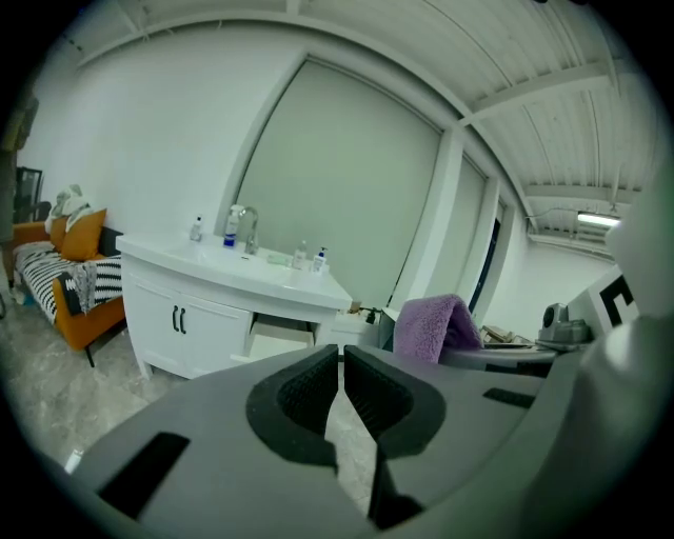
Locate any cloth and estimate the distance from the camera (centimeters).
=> <432, 327>, 8.4 centimetres
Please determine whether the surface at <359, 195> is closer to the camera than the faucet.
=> No
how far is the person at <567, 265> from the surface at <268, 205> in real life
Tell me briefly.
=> I'd need a view that shows the person, and this one doesn't.
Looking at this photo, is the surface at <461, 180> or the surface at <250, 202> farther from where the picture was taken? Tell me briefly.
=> The surface at <461, 180> is more distant.
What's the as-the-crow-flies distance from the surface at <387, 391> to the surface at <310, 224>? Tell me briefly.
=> The distance is about 118.3 centimetres.
